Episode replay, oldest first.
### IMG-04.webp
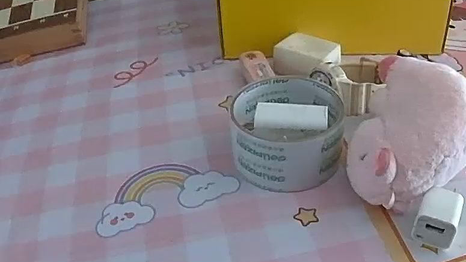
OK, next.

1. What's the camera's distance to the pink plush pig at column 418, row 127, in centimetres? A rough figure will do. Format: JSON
{"estimate_cm": 26}
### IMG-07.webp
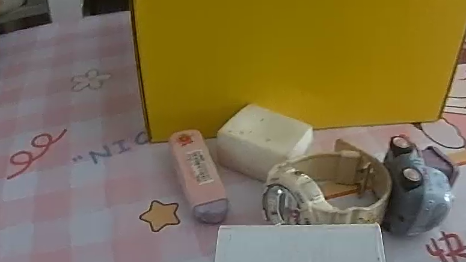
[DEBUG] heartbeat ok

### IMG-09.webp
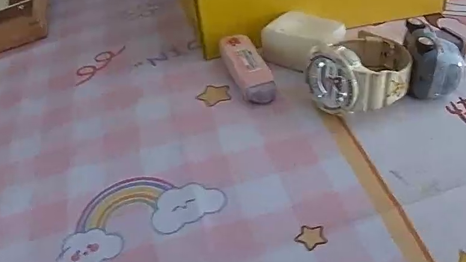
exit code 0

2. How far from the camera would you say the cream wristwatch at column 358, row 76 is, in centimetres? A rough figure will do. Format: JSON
{"estimate_cm": 27}
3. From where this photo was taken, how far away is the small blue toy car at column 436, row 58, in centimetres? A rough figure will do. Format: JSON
{"estimate_cm": 28}
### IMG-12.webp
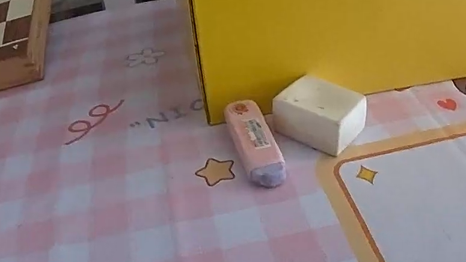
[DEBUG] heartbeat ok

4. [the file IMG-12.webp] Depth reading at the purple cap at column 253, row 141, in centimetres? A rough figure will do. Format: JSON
{"estimate_cm": 28}
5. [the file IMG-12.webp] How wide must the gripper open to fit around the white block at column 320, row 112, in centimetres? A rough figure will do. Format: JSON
{"estimate_cm": 6}
